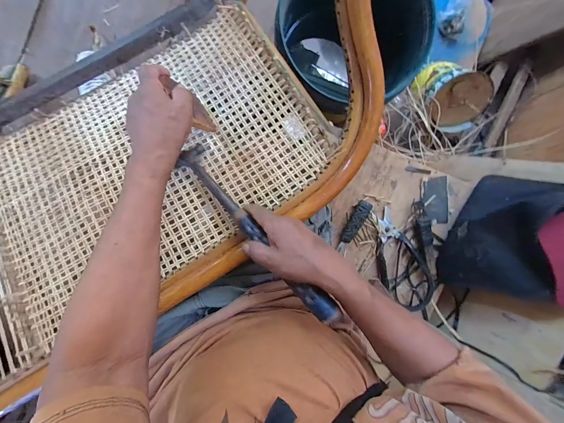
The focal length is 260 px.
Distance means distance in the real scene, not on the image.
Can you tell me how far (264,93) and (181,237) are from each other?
25.6cm

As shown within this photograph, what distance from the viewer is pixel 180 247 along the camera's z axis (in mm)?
374

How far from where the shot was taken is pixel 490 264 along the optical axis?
1.492ft

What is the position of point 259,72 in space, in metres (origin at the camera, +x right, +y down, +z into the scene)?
(-0.036, -0.222, 0.410)

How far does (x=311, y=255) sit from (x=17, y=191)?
47.7 cm

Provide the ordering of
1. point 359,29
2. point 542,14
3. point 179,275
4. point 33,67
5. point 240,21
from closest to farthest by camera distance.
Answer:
point 359,29
point 179,275
point 240,21
point 33,67
point 542,14

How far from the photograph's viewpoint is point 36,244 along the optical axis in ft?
1.262

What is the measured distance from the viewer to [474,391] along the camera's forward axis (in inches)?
10.25

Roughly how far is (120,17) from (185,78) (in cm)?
46.5

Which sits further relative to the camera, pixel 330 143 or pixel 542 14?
pixel 542 14

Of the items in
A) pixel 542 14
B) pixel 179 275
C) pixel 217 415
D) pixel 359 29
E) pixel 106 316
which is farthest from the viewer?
pixel 542 14

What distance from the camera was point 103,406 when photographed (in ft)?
0.654

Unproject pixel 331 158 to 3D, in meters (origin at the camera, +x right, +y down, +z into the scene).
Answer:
(0.072, -0.077, 0.375)

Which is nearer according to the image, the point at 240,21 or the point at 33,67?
the point at 240,21

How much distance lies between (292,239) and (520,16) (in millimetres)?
1172

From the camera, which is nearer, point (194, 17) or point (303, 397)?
point (303, 397)

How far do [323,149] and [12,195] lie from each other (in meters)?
0.493

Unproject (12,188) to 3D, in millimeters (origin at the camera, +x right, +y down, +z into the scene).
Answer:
(-431, -37, 410)

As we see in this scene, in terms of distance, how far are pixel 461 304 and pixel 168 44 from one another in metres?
0.771

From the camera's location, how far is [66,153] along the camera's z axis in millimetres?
419

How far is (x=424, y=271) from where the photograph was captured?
20.88 inches

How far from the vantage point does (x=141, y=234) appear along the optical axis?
10.59 inches

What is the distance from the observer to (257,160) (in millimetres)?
393
